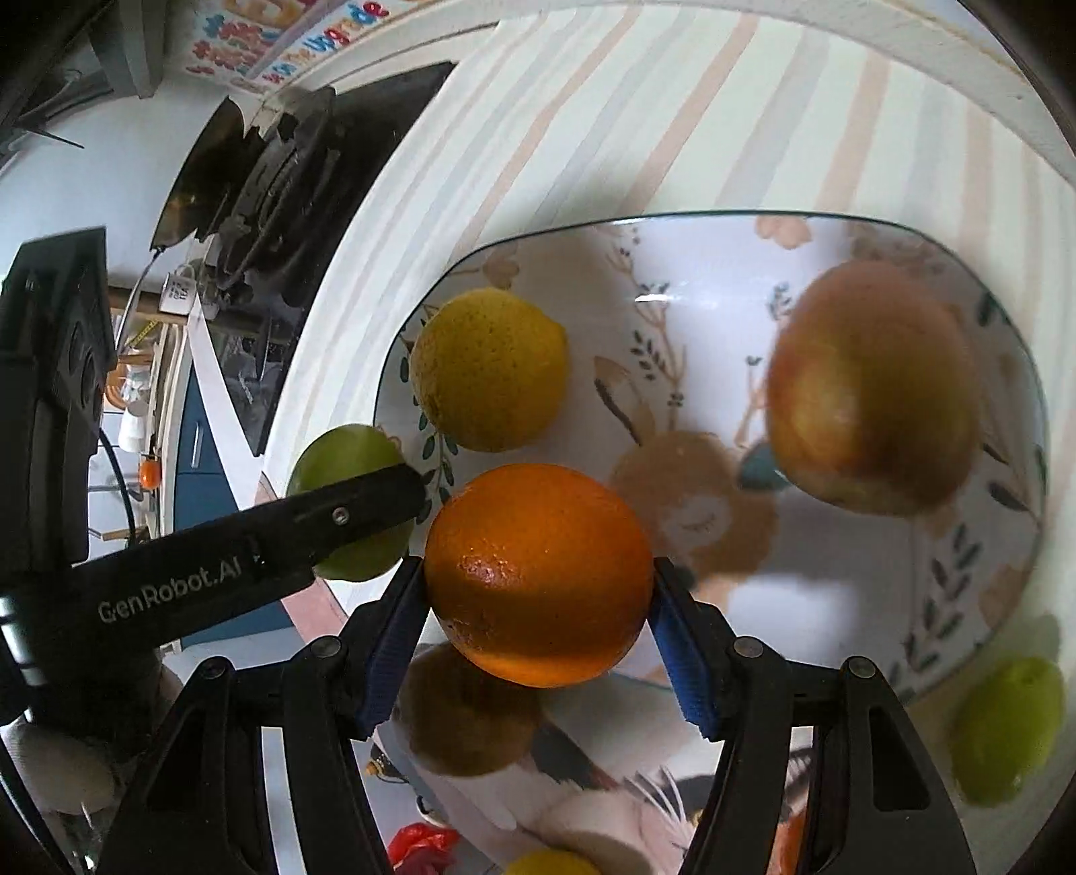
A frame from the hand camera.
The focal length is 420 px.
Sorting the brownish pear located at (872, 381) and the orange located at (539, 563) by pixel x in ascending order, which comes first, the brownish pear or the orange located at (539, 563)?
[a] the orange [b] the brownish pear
a
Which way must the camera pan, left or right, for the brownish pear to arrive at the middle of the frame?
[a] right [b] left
a
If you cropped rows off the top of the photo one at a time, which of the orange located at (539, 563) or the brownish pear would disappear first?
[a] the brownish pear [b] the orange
a
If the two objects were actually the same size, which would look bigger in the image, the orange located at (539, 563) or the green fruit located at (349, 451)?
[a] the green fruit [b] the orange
b
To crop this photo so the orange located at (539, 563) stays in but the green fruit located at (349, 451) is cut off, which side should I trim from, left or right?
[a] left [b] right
a
